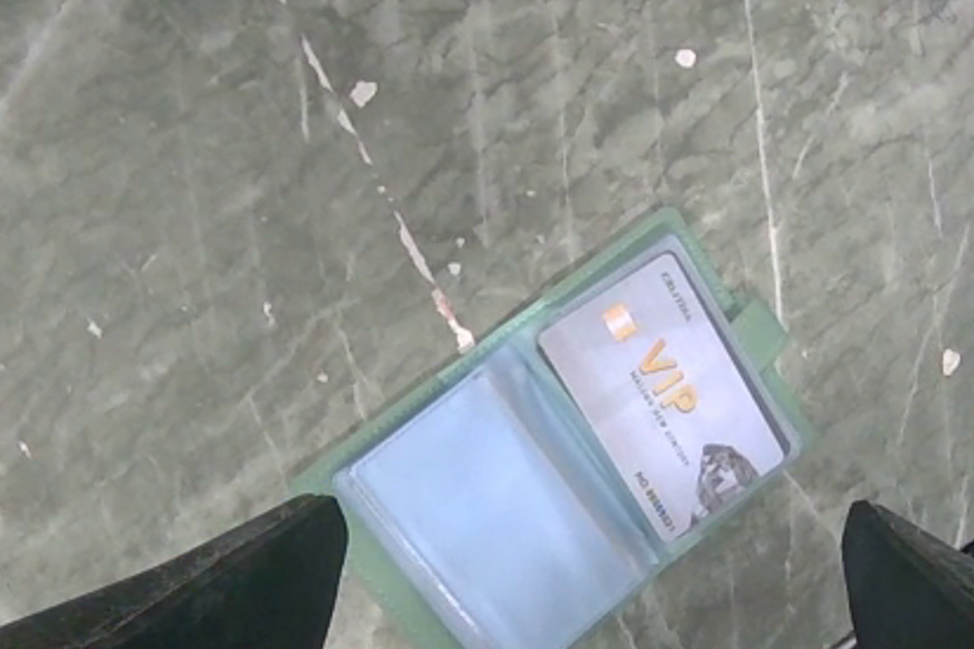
Ignoring sideways offset, the card holder at (496, 515) is ahead of the fingertips along the tool axis by 8.4 cm.
Ignoring sideways offset, the pale VIP card is ahead of the fingertips along the tool axis by 12.8 cm.
The lateral offset of the card holder at (496, 515) from the gripper fingertips is 4.5 cm left.
The horizontal offset in the image from the tool tip to the pale VIP card is 0.6 cm right.
